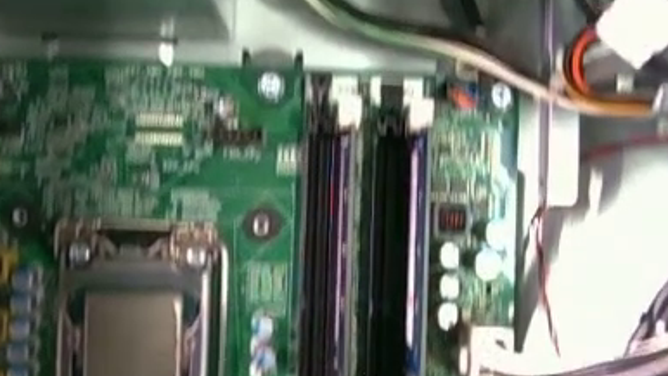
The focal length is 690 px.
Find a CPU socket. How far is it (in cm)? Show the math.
Location: (139, 281)
Opposite edges: (57, 336), (209, 340)
Apparent size = √((209 - 57)² + (340 - 336)²) = 152 px
Actual size ≈ 4.6 cm
Distance from the camera = focal length × actual size / apparent size = 690 × 4.6 / 152 = 20.9 cm
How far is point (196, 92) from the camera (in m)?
0.216
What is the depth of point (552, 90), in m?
0.205
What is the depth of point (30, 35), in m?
0.219
